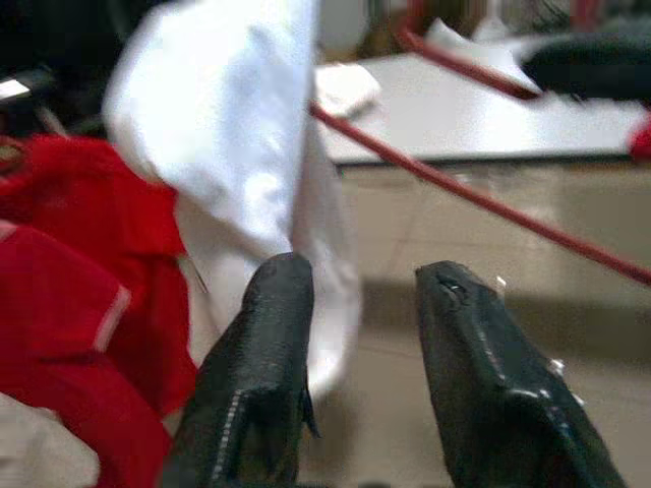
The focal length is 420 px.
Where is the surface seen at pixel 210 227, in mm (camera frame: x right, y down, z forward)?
(-74, -10, 251)

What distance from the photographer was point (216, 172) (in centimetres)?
22.3

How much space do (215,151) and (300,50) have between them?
0.08 m

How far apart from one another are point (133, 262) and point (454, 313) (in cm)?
75.4

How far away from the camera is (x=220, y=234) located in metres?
0.25

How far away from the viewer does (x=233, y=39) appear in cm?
22.7

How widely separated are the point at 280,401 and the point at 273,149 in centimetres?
20.8

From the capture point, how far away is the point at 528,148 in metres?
0.49

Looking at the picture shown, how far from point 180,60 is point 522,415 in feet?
0.80

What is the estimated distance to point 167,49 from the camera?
0.24m

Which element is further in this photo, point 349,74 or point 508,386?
point 349,74

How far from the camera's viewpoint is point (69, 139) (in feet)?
2.07

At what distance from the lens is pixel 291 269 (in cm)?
9.0

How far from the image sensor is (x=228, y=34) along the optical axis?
229 millimetres

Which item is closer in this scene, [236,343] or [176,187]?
[236,343]

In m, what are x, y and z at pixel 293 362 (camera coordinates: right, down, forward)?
(-0.006, 0.019, 0.065)

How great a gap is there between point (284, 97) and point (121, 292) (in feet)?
1.69

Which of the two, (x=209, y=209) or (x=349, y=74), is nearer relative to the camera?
(x=209, y=209)

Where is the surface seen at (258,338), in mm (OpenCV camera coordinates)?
(-12, 15, 67)

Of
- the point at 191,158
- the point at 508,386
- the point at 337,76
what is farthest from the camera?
the point at 337,76

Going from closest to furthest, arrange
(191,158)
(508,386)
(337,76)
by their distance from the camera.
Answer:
(508,386) < (191,158) < (337,76)

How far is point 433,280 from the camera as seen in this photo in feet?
0.28

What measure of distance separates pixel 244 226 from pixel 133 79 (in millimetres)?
107
